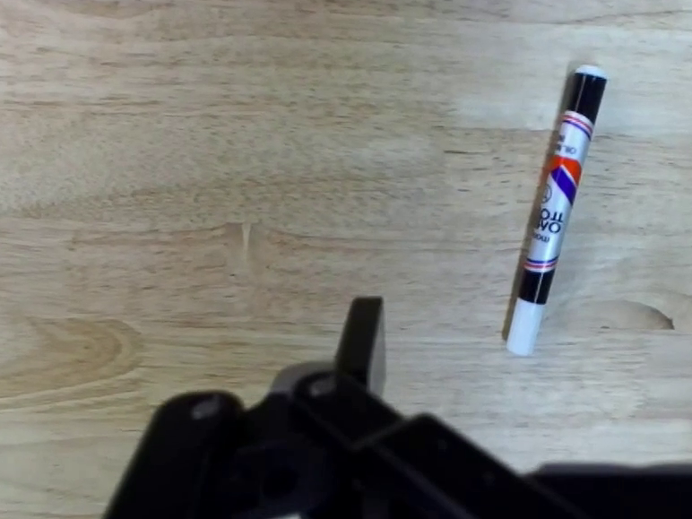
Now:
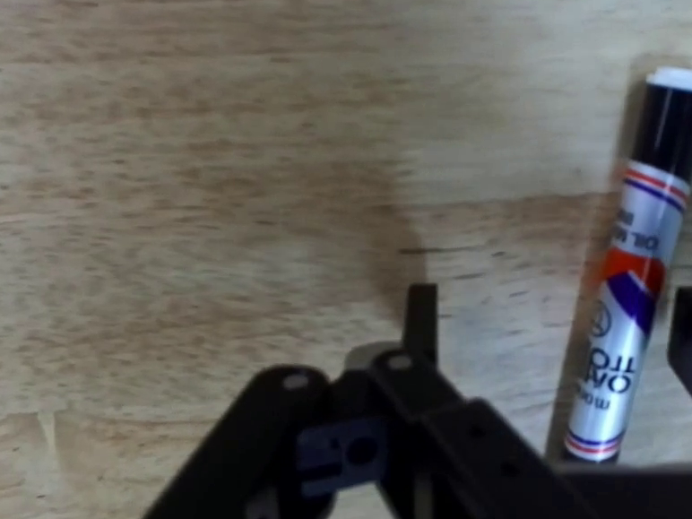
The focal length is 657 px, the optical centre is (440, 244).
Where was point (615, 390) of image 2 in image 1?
[552, 231]
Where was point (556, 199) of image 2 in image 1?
[527, 131]
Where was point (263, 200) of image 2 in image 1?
[379, 116]
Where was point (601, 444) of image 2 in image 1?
[544, 262]
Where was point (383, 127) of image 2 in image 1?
[443, 85]
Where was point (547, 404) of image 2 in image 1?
[517, 249]
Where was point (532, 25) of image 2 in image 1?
[521, 41]
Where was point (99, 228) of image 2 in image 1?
[295, 122]
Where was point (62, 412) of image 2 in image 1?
[255, 224]
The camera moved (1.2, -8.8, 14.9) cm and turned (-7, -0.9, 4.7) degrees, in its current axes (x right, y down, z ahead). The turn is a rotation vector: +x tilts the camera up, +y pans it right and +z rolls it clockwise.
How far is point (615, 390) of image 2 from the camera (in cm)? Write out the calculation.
In image 1: (552, 231)
Lens distortion: small
Without the rotation = (552, 231) rotated by (7, 0.9, -4.7) degrees = (559, 140)
Parallax in y = 140 - 390 = -250 px
Pixels from centre = 140 - 244 = -104 px
Depth = (focal length * move down - pixels from centre * move ahead) / parallax = (657 * (-8.8) - (-104) * 14.9) / (-250) = (-5781.6 - (-1549.6)) / (-250) = -4232 / (-250) = 16.9 cm
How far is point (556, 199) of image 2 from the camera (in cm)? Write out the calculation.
In image 1: (527, 131)
Lens distortion: small
Without the rotation = (527, 131) rotated by (7, 0.9, -4.7) degrees = (527, 38)
Parallax in y = 38 - 199 = -161 px
Pixels from centre = 38 - 244 = -206 px
Depth = (focal length * move down - pixels from centre * move ahead) / parallax = (657 * (-8.8) - (-206) * 14.9) / (-161) = (-5781.6 - (-3069.4)) / (-161) = -2712.2 / (-161) = 16.8 cm
